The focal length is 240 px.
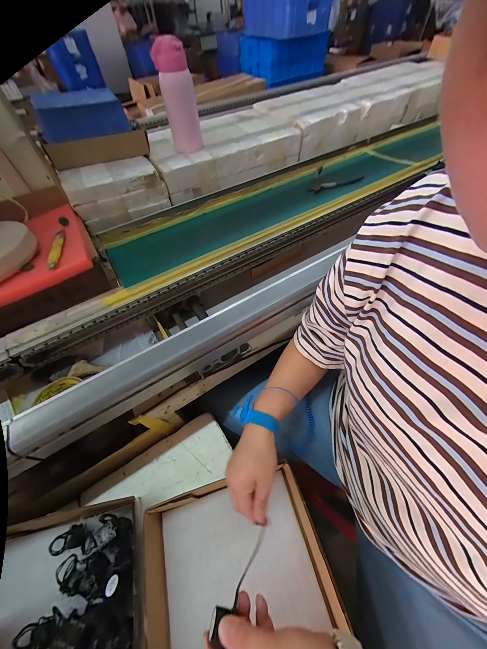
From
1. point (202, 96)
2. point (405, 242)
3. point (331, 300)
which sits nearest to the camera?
point (405, 242)

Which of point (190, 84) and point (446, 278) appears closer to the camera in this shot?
point (446, 278)

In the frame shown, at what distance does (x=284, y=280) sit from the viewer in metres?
0.407

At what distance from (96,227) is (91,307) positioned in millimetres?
289

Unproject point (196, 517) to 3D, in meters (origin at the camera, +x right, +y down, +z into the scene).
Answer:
(-0.080, 0.326, 0.399)

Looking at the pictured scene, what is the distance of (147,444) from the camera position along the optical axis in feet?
1.565

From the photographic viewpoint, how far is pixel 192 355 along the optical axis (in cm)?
34.5

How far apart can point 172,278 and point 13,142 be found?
1.342 feet

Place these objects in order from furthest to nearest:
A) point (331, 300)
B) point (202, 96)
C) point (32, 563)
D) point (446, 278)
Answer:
point (202, 96) → point (32, 563) → point (331, 300) → point (446, 278)

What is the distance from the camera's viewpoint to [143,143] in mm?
662

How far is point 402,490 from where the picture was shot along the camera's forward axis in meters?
0.230

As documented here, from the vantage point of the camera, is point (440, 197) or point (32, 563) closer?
point (440, 197)

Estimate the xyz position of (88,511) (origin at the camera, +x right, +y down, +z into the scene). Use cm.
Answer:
(-23.7, 28.8, 36.2)

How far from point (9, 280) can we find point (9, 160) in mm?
280

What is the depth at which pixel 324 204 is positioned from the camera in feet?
1.773

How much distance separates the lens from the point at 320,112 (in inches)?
29.59

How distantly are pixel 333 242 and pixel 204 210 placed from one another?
34.4 cm

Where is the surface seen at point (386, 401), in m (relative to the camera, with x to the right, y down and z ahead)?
(0.135, 0.073, 0.223)

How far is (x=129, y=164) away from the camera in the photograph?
1.919ft

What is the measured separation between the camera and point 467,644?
27.2cm

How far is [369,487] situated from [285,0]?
279.5 centimetres

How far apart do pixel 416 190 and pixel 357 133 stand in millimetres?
873

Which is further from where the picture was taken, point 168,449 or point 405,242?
point 168,449
